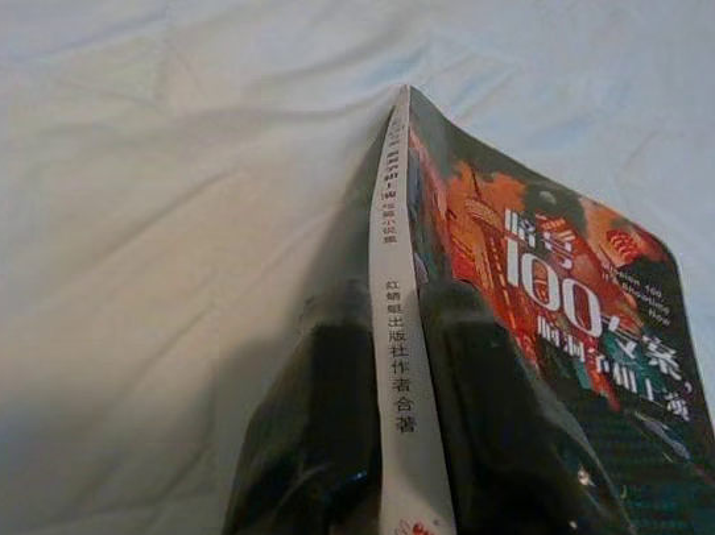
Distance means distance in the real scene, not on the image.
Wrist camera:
What is the distance between the spot at (87,494) and the spot at (33,137), measured point to point?
Answer:
8.5 cm
How far does the spot at (218,381) lie from the point of view of this shot?
Answer:
12.7 cm
How far is the spot at (87,494) from me, looking through this camera?
Answer:
10.9 cm
From the camera, how far is the spot at (33,137)?
Answer:
13.0 cm
